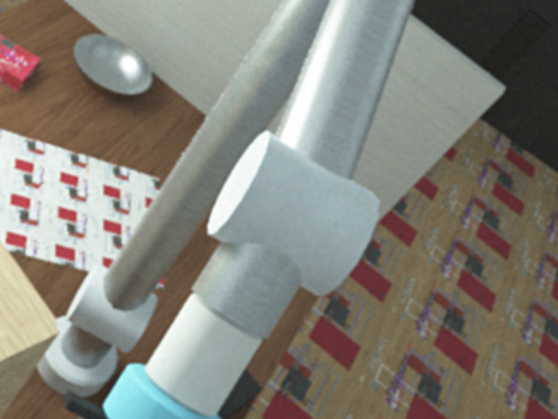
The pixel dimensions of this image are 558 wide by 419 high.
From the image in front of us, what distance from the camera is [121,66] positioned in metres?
1.414

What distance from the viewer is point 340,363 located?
2.644 metres

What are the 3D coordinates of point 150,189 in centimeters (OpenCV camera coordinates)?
(-19.2, -2.9, 127.8)

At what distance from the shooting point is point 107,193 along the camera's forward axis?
1.224 metres

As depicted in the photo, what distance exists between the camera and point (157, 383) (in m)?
0.498

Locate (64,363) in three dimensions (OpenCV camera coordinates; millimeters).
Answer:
(-241, 173, 966)

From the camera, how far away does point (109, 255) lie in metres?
1.152

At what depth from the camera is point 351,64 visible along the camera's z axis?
53.9cm

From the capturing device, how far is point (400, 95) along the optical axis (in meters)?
1.326

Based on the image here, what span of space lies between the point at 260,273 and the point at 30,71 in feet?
2.892

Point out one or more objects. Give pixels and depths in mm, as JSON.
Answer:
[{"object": "box", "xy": [2, 60], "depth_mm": 1241}, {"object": "bowl", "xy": [112, 66], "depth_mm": 1410}]

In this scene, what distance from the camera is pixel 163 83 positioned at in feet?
4.816
